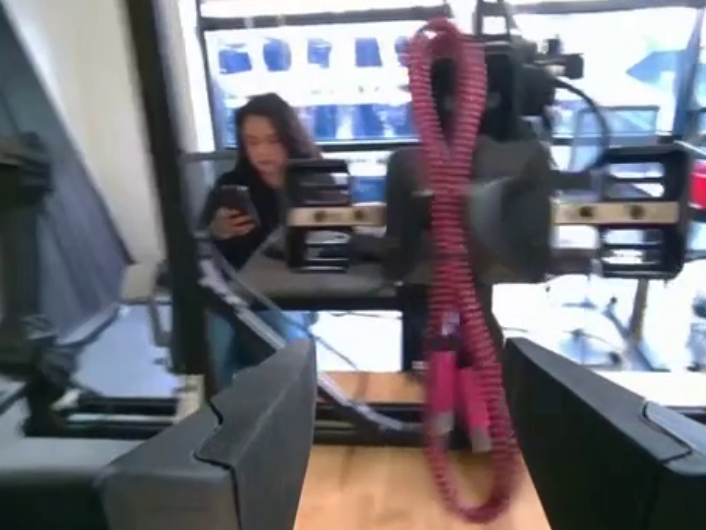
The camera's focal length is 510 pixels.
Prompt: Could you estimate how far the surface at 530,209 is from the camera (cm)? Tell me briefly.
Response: Roughly 20.4 cm from the viewpoint.

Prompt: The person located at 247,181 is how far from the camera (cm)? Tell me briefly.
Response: Maybe 162.6 cm.

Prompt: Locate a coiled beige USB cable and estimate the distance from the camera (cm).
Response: There isn't a coiled beige USB cable in this view.

